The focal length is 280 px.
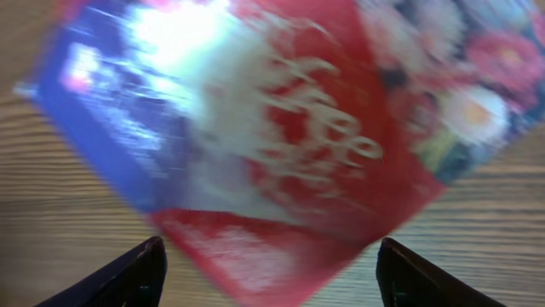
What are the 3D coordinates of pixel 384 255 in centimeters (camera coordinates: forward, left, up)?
(8.9, -3.7, -3.4)

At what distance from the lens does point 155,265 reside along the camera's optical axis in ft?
0.288

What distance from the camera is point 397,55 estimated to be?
80 mm

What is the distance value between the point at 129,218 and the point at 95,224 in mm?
30

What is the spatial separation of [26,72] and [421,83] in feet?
0.690

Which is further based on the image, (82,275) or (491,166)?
(82,275)

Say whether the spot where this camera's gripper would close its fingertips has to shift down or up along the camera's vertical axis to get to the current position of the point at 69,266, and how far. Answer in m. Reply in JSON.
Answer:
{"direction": "down", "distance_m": 0.050}

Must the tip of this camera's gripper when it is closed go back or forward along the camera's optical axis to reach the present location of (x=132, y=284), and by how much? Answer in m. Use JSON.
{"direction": "back", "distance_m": 0.021}

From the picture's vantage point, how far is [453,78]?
0.262 ft

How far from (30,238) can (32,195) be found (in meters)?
0.039

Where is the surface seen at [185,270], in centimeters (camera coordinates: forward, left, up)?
(17.5, 5.4, -7.6)

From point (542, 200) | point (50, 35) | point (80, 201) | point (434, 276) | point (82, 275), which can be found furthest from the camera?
point (82, 275)

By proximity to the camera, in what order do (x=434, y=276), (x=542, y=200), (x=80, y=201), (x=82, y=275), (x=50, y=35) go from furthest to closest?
(x=82, y=275), (x=80, y=201), (x=50, y=35), (x=542, y=200), (x=434, y=276)

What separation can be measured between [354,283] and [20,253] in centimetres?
24.8

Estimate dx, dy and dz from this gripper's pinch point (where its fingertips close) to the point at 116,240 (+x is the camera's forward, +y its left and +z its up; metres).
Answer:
(0.089, 0.103, -0.025)

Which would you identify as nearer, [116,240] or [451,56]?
[451,56]

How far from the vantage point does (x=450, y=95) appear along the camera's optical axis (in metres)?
0.081

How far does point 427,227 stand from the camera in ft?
0.426

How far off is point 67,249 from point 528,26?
285mm

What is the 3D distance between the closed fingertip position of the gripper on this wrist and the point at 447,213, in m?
0.088

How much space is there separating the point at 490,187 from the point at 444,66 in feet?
0.235

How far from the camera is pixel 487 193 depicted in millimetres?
119

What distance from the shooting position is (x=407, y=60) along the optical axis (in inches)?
3.17

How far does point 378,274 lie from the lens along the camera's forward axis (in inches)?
3.75

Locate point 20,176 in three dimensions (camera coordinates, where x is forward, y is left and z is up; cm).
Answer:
(19.0, 17.4, -1.7)

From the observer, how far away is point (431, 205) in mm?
127

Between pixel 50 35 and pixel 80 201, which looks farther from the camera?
pixel 80 201
